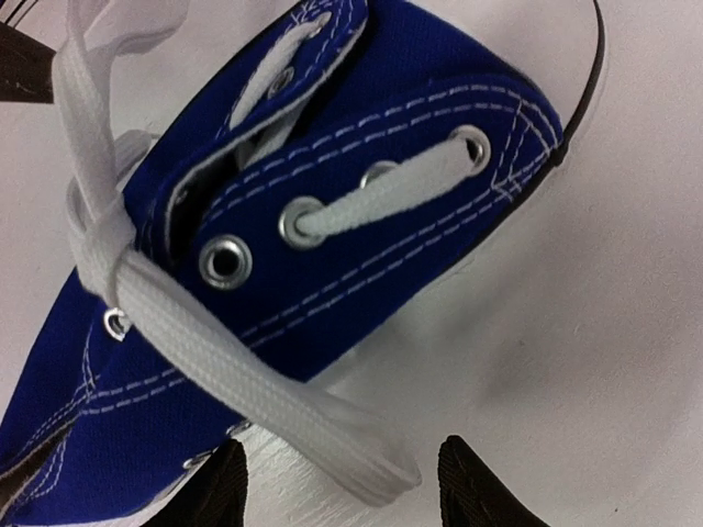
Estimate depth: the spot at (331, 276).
~6.7 cm
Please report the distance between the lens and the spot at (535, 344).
~10.3 cm
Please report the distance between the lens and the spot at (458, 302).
~10.8 cm
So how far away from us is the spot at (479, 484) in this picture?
~6.8 cm
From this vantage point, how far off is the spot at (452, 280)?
~10.8 cm
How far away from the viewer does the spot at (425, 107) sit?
~6.3 cm
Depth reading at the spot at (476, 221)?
~7.2 cm
